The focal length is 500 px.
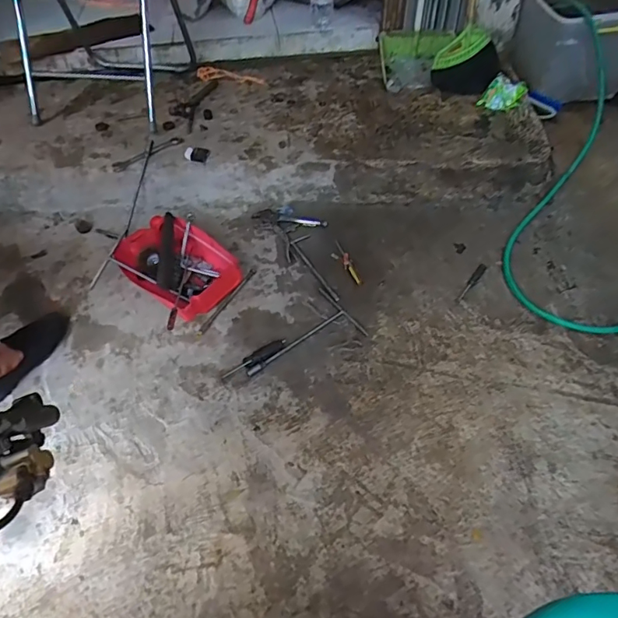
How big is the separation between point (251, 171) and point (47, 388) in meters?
0.785

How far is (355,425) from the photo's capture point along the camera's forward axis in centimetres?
111.3

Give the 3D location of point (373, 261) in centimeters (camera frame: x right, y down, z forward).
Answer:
(18.8, -13.6, 144.1)

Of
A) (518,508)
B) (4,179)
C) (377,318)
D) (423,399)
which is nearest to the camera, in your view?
(518,508)

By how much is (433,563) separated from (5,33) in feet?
7.151

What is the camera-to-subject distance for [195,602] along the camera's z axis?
0.916 meters

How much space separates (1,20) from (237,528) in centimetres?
195.5

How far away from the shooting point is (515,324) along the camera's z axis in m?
1.262

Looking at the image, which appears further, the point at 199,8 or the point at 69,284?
the point at 199,8

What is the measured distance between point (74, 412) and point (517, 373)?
1.034m

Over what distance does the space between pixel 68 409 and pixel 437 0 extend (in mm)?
1657

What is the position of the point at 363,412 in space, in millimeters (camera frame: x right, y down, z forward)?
(123, 236, 1132)

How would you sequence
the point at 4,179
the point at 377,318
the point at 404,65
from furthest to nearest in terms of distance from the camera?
the point at 404,65
the point at 4,179
the point at 377,318

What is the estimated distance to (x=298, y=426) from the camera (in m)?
1.111

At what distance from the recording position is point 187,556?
3.156 feet

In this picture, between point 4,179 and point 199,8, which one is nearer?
point 4,179

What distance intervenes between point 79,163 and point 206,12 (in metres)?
0.871

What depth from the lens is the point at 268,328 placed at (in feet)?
4.159

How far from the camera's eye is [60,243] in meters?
1.440

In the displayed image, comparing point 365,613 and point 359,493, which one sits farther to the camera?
point 359,493

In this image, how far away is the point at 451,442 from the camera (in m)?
1.091

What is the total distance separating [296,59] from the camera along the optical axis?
1.790m

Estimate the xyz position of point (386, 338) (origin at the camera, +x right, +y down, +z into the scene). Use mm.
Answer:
(194, 75, 1244)
